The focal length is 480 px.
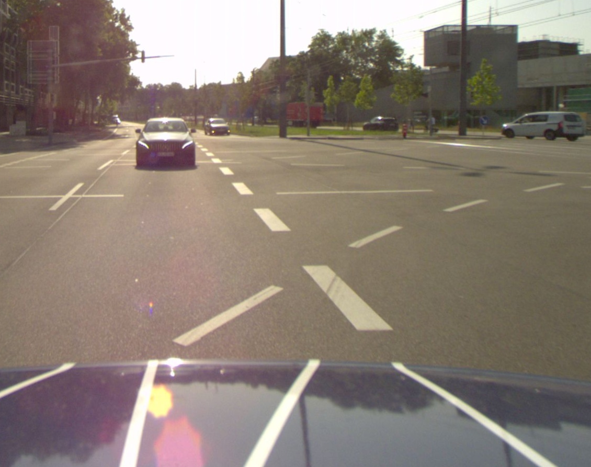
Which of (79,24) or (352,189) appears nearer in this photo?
(352,189)

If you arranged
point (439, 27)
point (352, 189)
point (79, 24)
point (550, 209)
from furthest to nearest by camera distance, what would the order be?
point (439, 27) → point (79, 24) → point (352, 189) → point (550, 209)

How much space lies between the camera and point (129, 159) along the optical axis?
16302 mm

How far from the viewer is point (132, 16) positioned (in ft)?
160

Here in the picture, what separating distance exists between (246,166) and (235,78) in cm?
3337

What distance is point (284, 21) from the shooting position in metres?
30.6

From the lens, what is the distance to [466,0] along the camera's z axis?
34.9m

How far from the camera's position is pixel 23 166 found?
13.8 metres

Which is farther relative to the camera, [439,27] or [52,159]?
[439,27]

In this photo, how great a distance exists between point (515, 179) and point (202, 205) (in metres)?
7.96

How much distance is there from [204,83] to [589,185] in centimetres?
5762

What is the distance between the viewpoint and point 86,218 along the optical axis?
734 centimetres

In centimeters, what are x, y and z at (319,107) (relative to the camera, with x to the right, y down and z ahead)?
(286, -1630, 6439)

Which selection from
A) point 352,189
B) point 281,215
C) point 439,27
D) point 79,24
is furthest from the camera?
point 439,27

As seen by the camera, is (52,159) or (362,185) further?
(52,159)

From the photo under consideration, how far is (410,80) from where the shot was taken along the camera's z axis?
40.7 meters

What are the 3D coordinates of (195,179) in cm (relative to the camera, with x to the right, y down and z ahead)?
(-249, -126, 1181)

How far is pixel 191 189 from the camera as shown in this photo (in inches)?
418

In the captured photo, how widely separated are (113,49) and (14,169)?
3790 centimetres

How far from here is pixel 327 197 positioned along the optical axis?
396 inches

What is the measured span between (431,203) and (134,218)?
5395 millimetres

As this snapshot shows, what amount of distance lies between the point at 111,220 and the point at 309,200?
393 cm

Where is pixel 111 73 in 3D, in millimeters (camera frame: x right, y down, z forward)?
(-19623, -16682, 46804)
